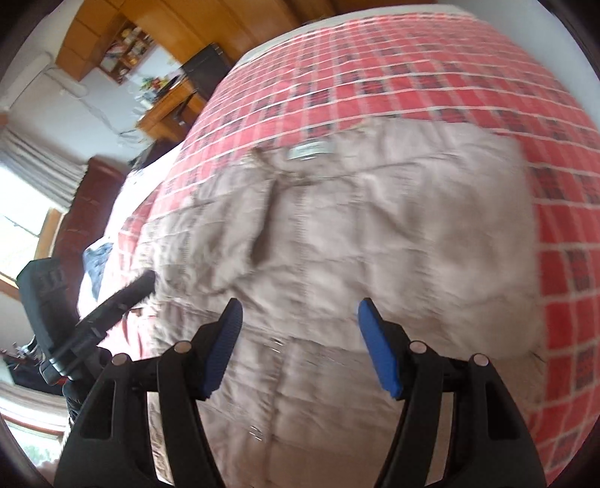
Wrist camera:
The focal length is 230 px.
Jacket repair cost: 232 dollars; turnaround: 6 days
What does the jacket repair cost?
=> The jacket repair costs 232 dollars.
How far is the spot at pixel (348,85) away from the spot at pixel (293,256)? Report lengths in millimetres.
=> 307mm.
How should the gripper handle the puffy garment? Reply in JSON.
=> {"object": "quilted garment", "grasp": "pinch a fold of fabric near an edge", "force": "gentle", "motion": "lift slowly", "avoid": "snagging the fabric or pulling on the fasteners"}
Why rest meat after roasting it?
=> Resting lets the juices settle so that less is lost when the meat is cut.
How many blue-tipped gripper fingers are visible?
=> Two
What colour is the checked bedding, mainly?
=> The checked bedding is mainly red.
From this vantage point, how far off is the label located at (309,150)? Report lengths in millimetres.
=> 276mm.
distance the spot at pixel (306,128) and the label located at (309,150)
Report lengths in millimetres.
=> 52mm.
